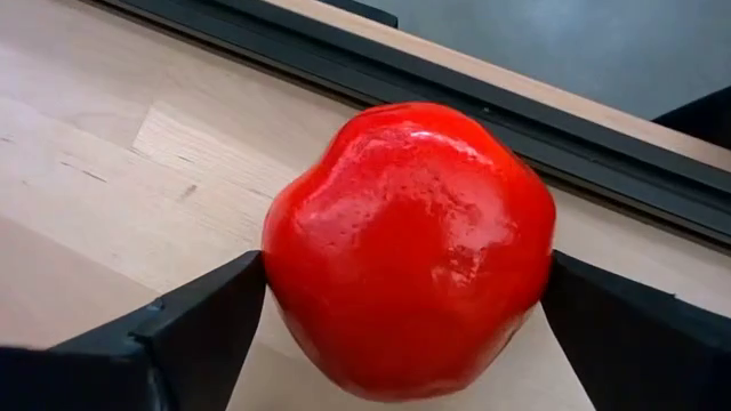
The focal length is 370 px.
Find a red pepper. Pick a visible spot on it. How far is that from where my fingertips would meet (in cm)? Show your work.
Where the fingertips would meet: pixel (401, 269), depth ≈ 10.9 cm
Red pepper: pixel (409, 227), depth ≈ 8.4 cm
Ahead = object depth - fingertip depth = 8.4 - 10.9 = -2.5 cm
Right of the fingertips ≈ 0.0 cm
Down from the fingertips ≈ -1.4 cm
Distance = √(ahead² + right² + down²) = √((-2.5)² + 0.0² + (-1.4)²) = 2.9 cm
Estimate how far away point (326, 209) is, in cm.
8.9
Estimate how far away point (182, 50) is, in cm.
15.7
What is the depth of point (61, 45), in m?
0.162
